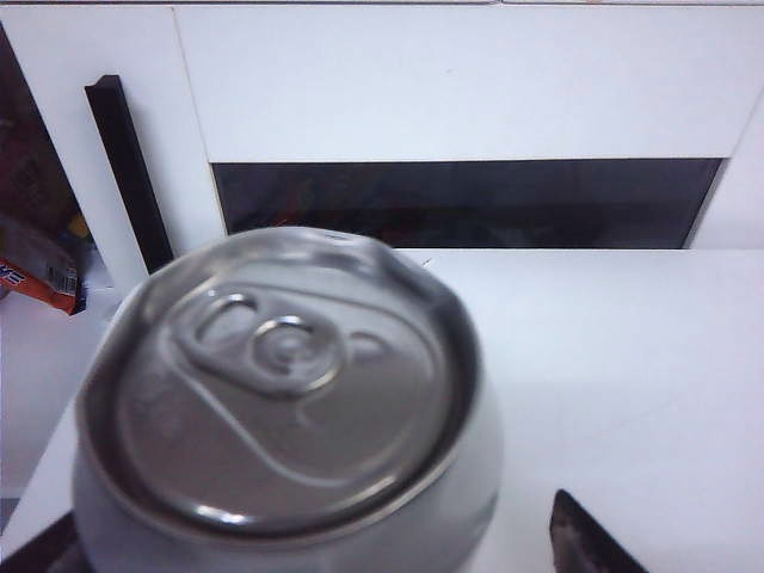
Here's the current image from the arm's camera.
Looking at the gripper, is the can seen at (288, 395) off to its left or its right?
Left.
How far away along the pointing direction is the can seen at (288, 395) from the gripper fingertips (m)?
Roughly 0.093 meters.
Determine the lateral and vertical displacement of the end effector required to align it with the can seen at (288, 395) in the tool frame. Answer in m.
0.032 meters left, then 0.064 meters down.
